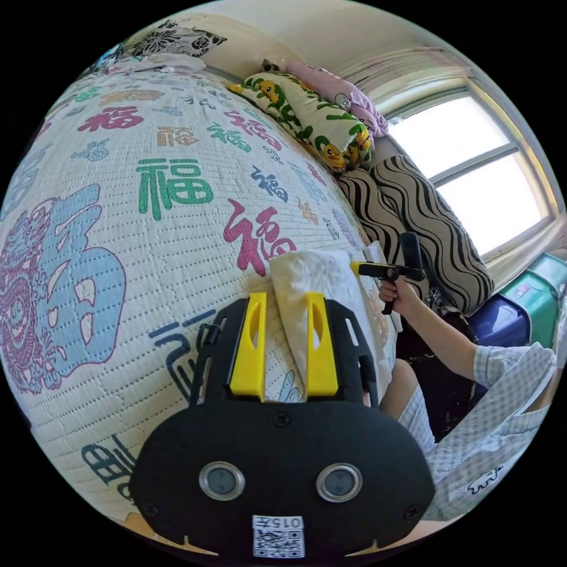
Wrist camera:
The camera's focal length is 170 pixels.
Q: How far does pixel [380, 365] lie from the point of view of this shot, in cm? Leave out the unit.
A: 35.8
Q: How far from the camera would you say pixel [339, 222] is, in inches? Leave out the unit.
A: 20.6
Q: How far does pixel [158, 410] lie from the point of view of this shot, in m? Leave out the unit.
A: 0.081
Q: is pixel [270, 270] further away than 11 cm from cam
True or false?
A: True
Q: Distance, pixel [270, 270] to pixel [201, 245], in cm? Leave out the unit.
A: 8.3
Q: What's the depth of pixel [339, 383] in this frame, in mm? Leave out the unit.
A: 62
